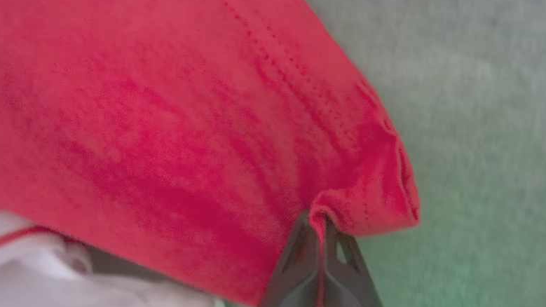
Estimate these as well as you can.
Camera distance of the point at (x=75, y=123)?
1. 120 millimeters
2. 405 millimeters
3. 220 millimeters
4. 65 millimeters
1
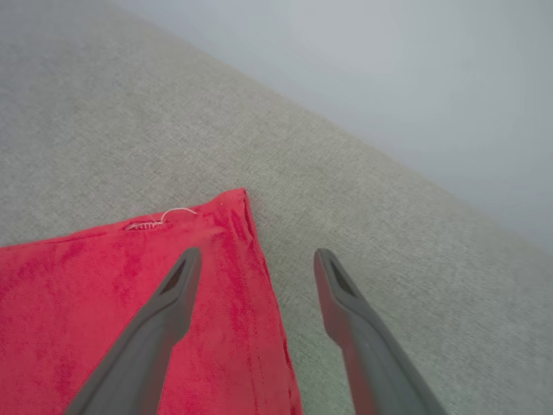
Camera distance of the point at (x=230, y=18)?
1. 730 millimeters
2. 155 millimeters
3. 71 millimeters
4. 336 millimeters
4
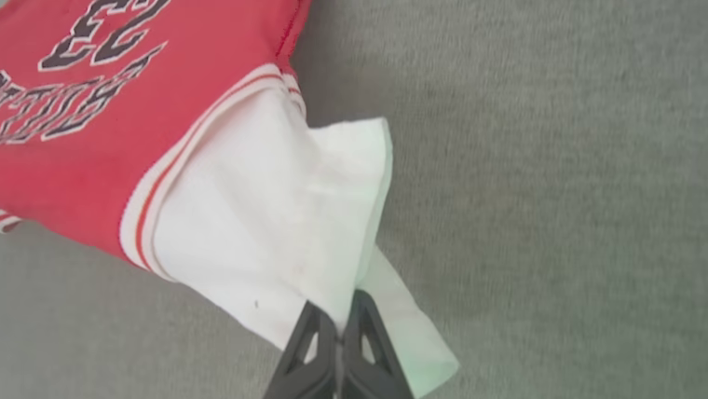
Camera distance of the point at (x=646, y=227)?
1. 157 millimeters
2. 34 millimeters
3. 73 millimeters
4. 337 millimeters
1
